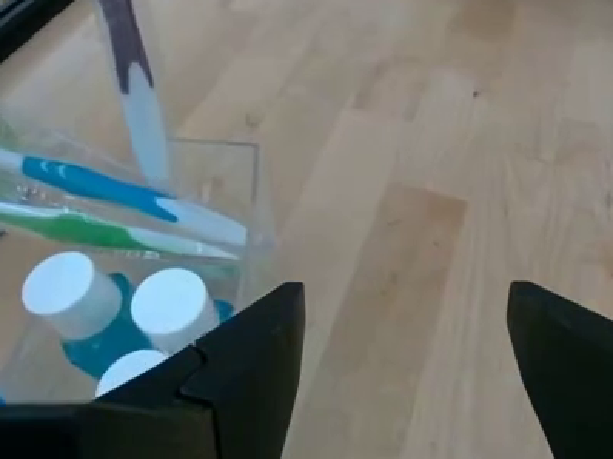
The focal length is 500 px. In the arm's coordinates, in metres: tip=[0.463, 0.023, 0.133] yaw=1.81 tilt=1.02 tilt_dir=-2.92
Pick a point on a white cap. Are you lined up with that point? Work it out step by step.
White cap: pixel (174, 314)
Spot straight below the gripper: (372, 448)
Gap right in the picture ≈ -0.063 m
Gap up in the picture ≈ 0.014 m
Picture right, in the arm's axes = (cos(yaw), sin(yaw)) = (cos(1.81), sin(1.81)) = (-0.237, 0.972)
Picture up, in the arm's axes = (-sin(yaw), cos(yaw)) = (-0.972, -0.237)
Move = gap right × picture right + gap up × picture up = -0.063 × (-0.237, 0.972) + 0.014 × (-0.972, -0.237) = (0.001, -0.065) m
Target = tip + move = (0.463, 0.023) + (0.001, -0.065) = (0.464, -0.042) m
Distance to move = √(0.001² + (-0.065)²) = 0.065 m
Lined up (within 0.02 m)? 0.065 ≥ 0.02, so no
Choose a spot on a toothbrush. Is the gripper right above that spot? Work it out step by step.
Toothbrush: pixel (150, 120)
Spot straight below the gripper: (372, 448)
Gap right in the picture ≈ -0.089 m
Gap up in the picture ≈ 0.093 m
Picture right, in the arm's axes = (cos(yaw), sin(yaw)) = (cos(1.81), sin(1.81)) = (-0.237, 0.972)
Picture up, in the arm's axes = (-sin(yaw), cos(yaw)) = (-0.972, -0.237)
Move = gap right × picture right + gap up × picture up = -0.089 × (-0.237, 0.972) + 0.093 × (-0.972, -0.237) = (-0.069, -0.109) m
Target = tip + move = (0.463, 0.023) + (-0.069, -0.109) = (0.394, -0.086) m
Distance to move = √((-0.069)² + (-0.109)²) = 0.129 m
Lined up (within 0.02 m)? 0.129 ≥ 0.02, so no
